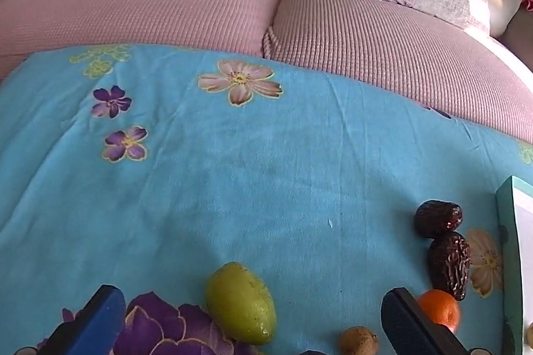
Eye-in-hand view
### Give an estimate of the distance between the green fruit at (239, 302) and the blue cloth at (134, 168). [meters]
0.141m

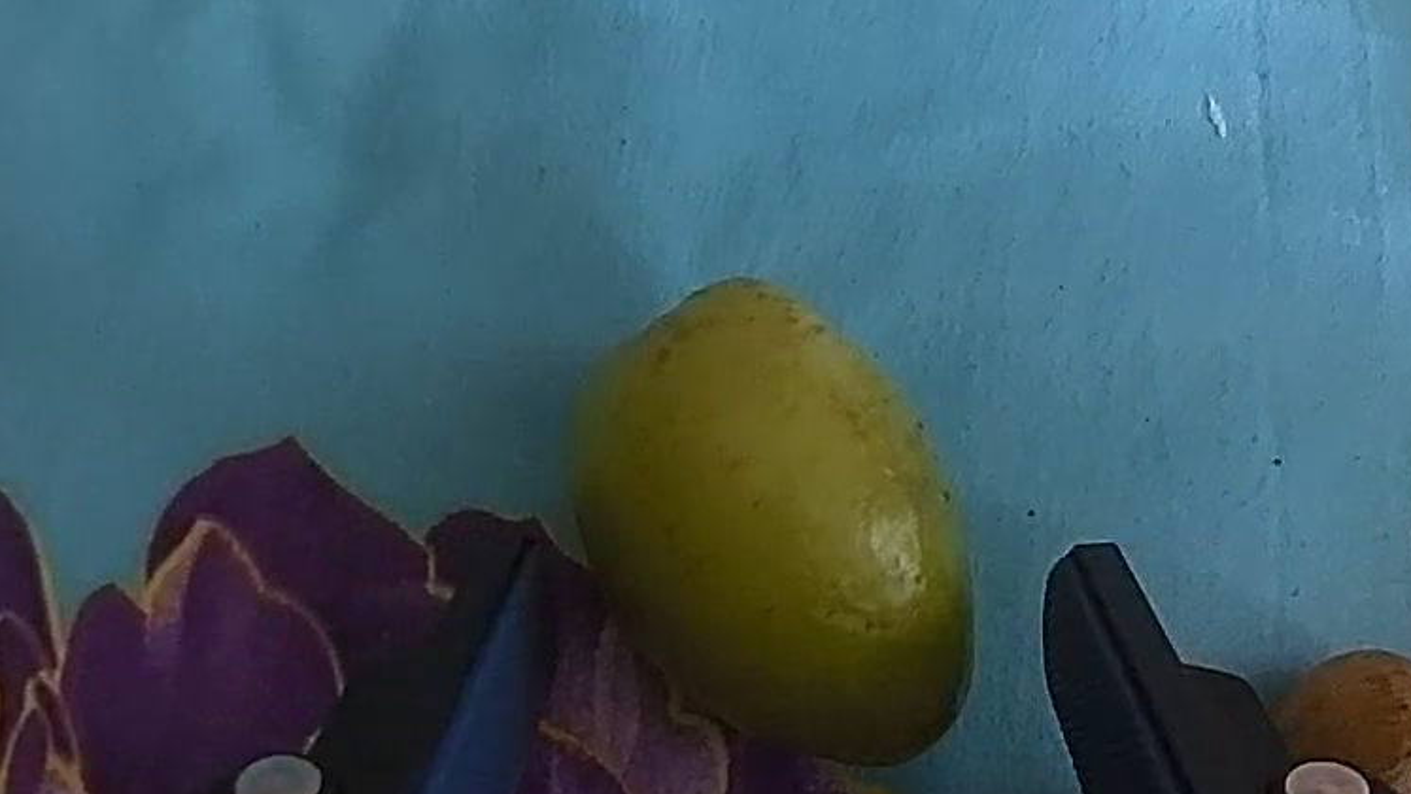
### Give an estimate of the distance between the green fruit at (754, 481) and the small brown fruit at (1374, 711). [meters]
0.078m

